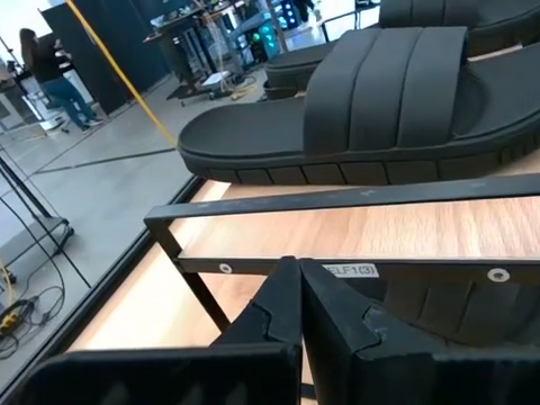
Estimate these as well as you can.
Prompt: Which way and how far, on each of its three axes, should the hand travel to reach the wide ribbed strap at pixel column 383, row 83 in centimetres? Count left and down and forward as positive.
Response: (-4.9, -5.1, 9.6)

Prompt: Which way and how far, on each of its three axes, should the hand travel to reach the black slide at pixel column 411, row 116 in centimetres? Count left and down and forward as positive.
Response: (-6.0, -3.6, 8.4)

